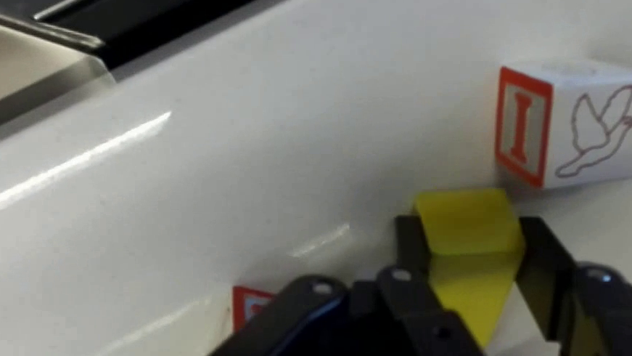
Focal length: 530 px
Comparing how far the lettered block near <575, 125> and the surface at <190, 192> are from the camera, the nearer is the lettered block near <575, 125>.
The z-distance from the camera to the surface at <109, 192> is 0.153 m.
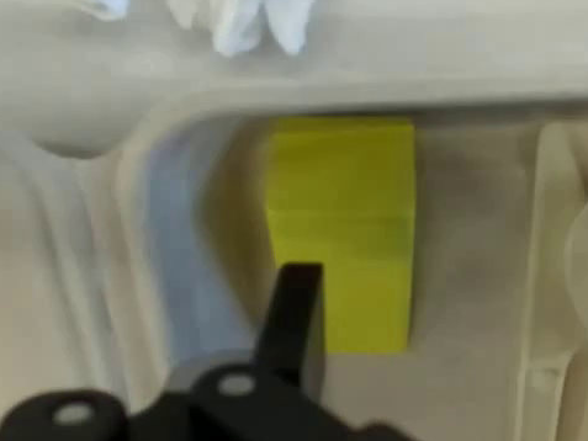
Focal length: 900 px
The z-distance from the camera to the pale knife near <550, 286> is 0.209 m.
